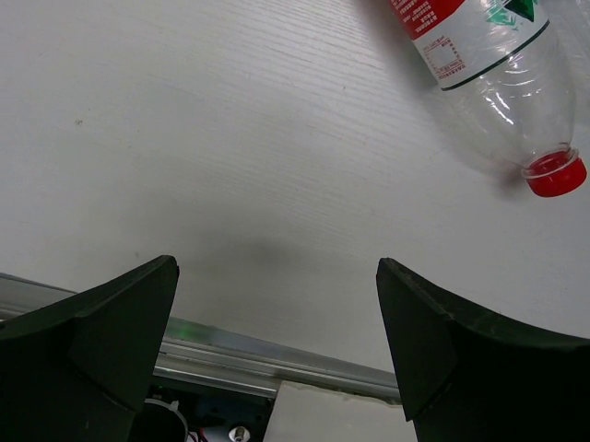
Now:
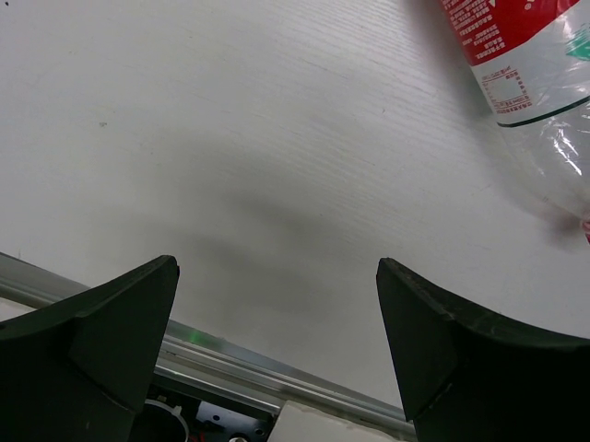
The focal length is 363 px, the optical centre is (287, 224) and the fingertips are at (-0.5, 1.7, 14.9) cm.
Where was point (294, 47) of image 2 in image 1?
[258, 36]
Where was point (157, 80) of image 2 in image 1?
[130, 76]
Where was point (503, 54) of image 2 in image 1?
[437, 25]
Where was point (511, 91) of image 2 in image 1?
[447, 57]
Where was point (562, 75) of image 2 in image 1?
[486, 38]
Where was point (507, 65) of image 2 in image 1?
[441, 35]
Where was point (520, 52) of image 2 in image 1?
[449, 23]
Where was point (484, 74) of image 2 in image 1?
[424, 45]
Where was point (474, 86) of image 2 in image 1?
[418, 60]
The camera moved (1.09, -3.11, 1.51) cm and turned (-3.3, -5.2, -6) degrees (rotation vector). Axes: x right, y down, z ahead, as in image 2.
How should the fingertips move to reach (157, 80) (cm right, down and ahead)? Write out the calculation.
Match in image 1: (130, 76)
Lens distortion: small
With the camera's turn undone = (130, 76) rotated by (3.3, 5.2, 6) degrees = (181, 42)
Parallax in y = 42 - 80 = -38 px
Pixels from centre = 42 - 224 = -182 px
Depth = (focal length * move down - pixels from centre * move ahead) / parallax = (363 * (-3.11) - (-182) * 1.51) / (-38) = (-1128.93 - (-274.82)) / (-38) = -854.11 / (-38) = 22.5 cm
Right of the camera: about -8.2 cm
Down from the camera: about -9.0 cm
From the fingertips = (right, down, depth) - fingertips = (-8.2, -9.0, 22.5) - (-0.5, 1.7, 14.9) = (-7.7, -10.7, 7.6) cm
Between the fingers? no
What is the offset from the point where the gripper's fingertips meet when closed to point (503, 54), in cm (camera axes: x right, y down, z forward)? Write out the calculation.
Match in image 1: (437, 25)
Lens distortion: small
With the camera's turn undone = (437, 25) rotated by (3.3, 5.2, 6) degrees = (506, 7)
Parallax in y = 7 - 54 = -47 px
Pixels from centre = 7 - 224 = -217 px
Depth = (focal length * move down - pixels from centre * move ahead) / parallax = (363 * (-3.11) - (-217) * 1.51) / (-47) = (-1128.93 - (-327.67)) / (-47) = -801.26 / (-47) = 17.0 cm
Right of the camera: about 10.2 cm
Down from the camera: about -8.1 cm
From the fingertips = (right, down, depth) - fingertips = (10.2, -8.1, 17.0) - (-0.5, 1.7, 14.9) = (10.7, -9.8, 2.1) cm
Between the fingers? no
